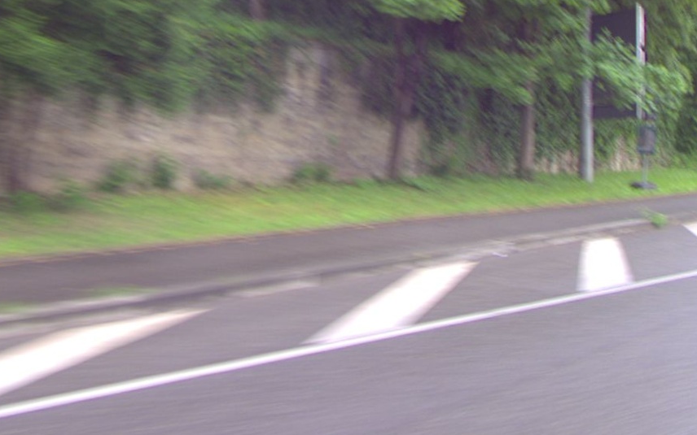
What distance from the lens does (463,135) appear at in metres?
24.7

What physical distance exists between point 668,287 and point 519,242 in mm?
3195

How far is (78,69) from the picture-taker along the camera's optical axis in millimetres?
10125

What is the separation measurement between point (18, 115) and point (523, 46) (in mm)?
15293

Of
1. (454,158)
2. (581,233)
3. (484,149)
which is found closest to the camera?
(581,233)

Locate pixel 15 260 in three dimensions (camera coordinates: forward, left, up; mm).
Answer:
(8589, 3638, -471)

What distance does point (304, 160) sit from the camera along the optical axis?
19.3m

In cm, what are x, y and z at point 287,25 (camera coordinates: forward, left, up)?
(1888, 145, 438)

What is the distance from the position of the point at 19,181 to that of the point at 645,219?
446 inches

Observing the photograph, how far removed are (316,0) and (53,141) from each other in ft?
32.3

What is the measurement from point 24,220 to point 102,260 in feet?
9.51

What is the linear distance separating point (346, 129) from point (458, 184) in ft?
10.1

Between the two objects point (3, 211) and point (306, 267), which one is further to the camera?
point (3, 211)

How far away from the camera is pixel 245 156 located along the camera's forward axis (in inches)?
709

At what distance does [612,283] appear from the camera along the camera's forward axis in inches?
371

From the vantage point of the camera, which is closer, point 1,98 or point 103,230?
point 103,230

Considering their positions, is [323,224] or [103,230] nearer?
[103,230]

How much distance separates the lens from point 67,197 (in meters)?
12.4

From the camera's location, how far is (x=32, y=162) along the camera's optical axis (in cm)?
1398

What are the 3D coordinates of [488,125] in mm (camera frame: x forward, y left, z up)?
(25646, -4306, 2770)

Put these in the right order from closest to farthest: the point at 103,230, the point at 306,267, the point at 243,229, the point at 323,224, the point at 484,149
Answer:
the point at 306,267, the point at 103,230, the point at 243,229, the point at 323,224, the point at 484,149

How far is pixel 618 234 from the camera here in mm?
14456

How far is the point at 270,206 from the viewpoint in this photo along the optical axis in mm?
14201
